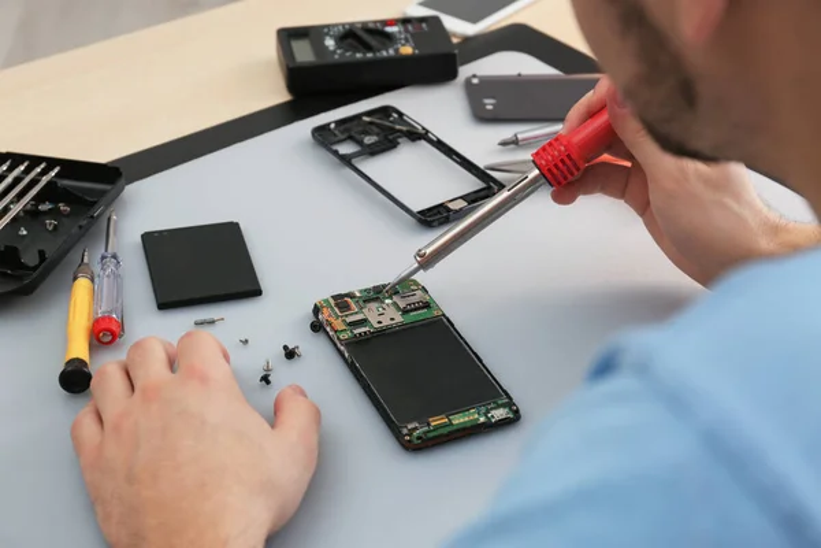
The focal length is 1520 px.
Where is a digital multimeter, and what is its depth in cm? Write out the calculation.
Pixel: (366, 55)
Endpoints: (279, 60), (454, 50)
Size in the image = √((454 - 279)² + (60 - 50)²) = 175 px
Real size ≈ 12.4 cm
Depth = focal length × real size / size in the image = 1520 × 12.4 / 175 = 107.7 cm
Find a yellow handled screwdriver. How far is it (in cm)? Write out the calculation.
Pixel: (80, 329)
Endpoints: (74, 392), (86, 248)
Size in the image = √((86 - 74)² + (392 - 248)²) = 144 px
Real size ≈ 7.9 cm
Depth = focal length × real size / size in the image = 1520 × 7.9 / 144 = 83.4 cm
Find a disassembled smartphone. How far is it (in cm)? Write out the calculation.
Pixel: (413, 365)
Endpoints: (331, 296), (493, 428)
Size in the image = √((493 - 331)² + (428 - 296)²) = 209 px
Real size ≈ 11.2 cm
Depth = focal length × real size / size in the image = 1520 × 11.2 / 209 = 81.5 cm
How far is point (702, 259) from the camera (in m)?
0.865
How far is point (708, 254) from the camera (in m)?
0.861
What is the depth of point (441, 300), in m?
0.871
